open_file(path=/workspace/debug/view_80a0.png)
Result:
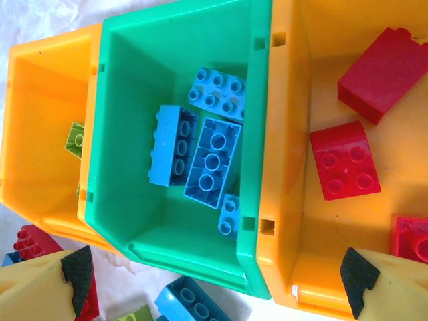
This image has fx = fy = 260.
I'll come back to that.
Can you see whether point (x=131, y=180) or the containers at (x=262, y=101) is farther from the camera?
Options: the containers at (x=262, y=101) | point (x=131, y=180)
point (x=131, y=180)
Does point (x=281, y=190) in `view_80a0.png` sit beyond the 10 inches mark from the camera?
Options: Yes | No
No
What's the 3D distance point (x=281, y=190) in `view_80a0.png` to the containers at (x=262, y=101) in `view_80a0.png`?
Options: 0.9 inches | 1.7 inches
1.7 inches
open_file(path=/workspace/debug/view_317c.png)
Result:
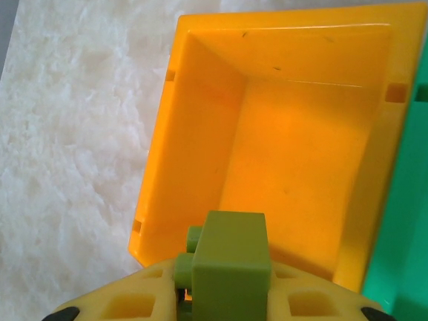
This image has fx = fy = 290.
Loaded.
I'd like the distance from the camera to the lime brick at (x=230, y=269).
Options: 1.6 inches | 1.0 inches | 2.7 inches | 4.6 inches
2.7 inches
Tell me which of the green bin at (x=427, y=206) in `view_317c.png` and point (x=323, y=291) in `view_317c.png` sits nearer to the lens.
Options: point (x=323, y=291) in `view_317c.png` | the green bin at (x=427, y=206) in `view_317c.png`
point (x=323, y=291) in `view_317c.png`
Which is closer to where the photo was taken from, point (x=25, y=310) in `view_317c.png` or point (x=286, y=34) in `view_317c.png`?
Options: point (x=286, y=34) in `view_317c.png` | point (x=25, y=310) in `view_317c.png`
point (x=286, y=34) in `view_317c.png`
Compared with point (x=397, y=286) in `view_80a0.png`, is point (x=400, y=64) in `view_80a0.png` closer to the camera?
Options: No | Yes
No
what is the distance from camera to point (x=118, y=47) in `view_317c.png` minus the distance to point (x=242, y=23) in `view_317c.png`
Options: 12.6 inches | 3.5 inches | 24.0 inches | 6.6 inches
6.6 inches
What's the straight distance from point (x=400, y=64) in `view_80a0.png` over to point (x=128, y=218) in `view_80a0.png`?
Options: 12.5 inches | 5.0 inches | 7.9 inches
7.9 inches
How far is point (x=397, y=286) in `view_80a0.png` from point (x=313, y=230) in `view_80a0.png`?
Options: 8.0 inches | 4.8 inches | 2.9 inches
4.8 inches
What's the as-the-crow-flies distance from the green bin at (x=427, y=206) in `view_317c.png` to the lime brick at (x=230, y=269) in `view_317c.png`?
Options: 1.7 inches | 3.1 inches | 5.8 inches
5.8 inches
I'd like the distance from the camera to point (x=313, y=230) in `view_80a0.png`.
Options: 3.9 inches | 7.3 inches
7.3 inches
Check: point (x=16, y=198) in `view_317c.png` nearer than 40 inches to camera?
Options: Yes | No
Yes
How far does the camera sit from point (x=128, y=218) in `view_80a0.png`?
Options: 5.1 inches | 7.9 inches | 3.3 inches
7.9 inches
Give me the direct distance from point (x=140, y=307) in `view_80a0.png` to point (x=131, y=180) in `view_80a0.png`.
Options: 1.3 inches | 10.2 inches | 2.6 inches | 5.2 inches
5.2 inches
